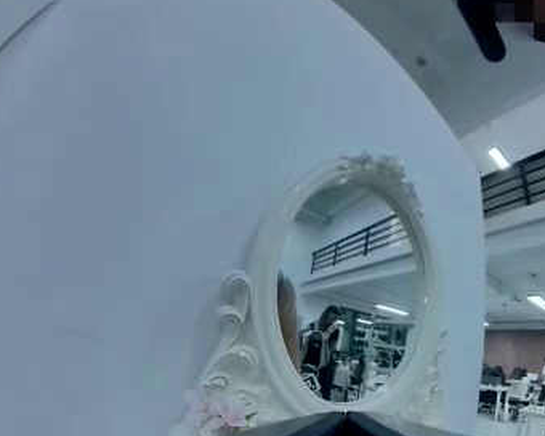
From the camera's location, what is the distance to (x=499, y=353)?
350.3cm

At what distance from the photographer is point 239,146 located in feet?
1.852

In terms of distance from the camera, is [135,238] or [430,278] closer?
[135,238]

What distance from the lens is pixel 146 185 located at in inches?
18.89

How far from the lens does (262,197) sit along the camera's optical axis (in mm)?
540

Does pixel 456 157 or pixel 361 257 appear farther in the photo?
pixel 456 157

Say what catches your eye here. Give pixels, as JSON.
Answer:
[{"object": "oval mirror", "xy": [351, 284]}]

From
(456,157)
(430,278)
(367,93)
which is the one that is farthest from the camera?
(456,157)

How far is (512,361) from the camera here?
317.1 centimetres

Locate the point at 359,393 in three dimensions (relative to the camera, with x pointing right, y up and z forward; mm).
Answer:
(190, -415, 447)

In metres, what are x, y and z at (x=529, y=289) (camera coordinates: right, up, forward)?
(4.228, -0.926, 2.457)

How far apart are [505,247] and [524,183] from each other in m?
0.928

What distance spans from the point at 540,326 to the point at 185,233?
22.614 feet

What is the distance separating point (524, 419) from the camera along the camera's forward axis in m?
1.171

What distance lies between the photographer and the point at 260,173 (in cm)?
55.8

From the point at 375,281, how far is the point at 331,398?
0.332m

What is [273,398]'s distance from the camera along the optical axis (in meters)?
0.362

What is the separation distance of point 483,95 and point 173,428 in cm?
512.2
